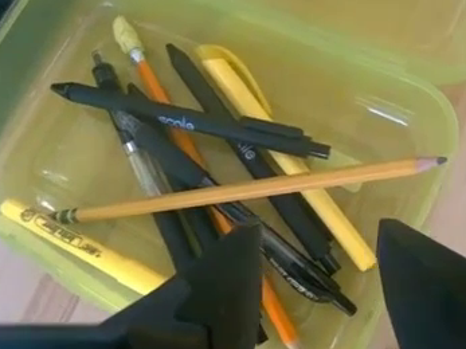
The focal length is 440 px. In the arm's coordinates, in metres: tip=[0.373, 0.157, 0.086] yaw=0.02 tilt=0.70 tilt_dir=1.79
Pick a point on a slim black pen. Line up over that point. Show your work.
Slim black pen: pixel (290, 206)
Spot straight below the gripper: (335, 282)
Error right in the picture ≈ -0.018 m
Error up in the picture ≈ 0.032 m
Picture right, in the arm's axes = (cos(yaw), sin(yaw)) = (cos(0.02), sin(0.02)) = (1.000, 0.020)
Picture up, in the arm's axes = (-sin(yaw), cos(yaw)) = (-0.020, 1.000)
Move = error right × picture right + error up × picture up = -0.018 × (1.000, 0.020) + 0.032 × (-0.020, 1.000) = (-0.019, 0.032) m
Goal = tip + move = (0.373, 0.157) + (-0.019, 0.032) = (0.354, 0.189) m
Distance to move = √((-0.019)² + 0.032²) = 0.037 m
Lined up before moving (within 0.02 m)? 0.037 ≥ 0.02, so no
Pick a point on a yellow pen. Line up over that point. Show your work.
Yellow pen: pixel (241, 97)
Spot straight below the gripper: (335, 282)
Error right in the picture ≈ -0.042 m
Error up in the picture ≈ 0.086 m
Picture right, in the arm's axes = (cos(yaw), sin(yaw)) = (cos(0.02), sin(0.02)) = (1.000, 0.020)
Picture up, in the arm's axes = (-sin(yaw), cos(yaw)) = (-0.020, 1.000)
Move = error right × picture right + error up × picture up = -0.042 × (1.000, 0.020) + 0.086 × (-0.020, 1.000) = (-0.044, 0.085) m
Goal = tip + move = (0.373, 0.157) + (-0.044, 0.085) = (0.329, 0.242) m
Distance to move = √((-0.044)² + 0.085²) = 0.096 m
Lined up before moving (within 0.02 m)? 0.096 ≥ 0.02, so no
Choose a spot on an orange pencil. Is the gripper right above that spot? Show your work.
Orange pencil: pixel (124, 30)
Spot straight below the gripper: (335, 282)
Error right in the picture ≈ -0.106 m
Error up in the picture ≈ 0.130 m
Picture right, in the arm's axes = (cos(yaw), sin(yaw)) = (cos(0.02), sin(0.02)) = (1.000, 0.020)
Picture up, in the arm's axes = (-sin(yaw), cos(yaw)) = (-0.020, 1.000)
Move = error right × picture right + error up × picture up = -0.106 × (1.000, 0.020) + 0.130 × (-0.020, 1.000) = (-0.109, 0.128) m
Goal = tip + move = (0.373, 0.157) + (-0.109, 0.128) = (0.264, 0.285) m
Distance to move = √((-0.109)² + 0.128²) = 0.168 m
Lined up (within 0.02 m)? 0.168 ≥ 0.02, so no
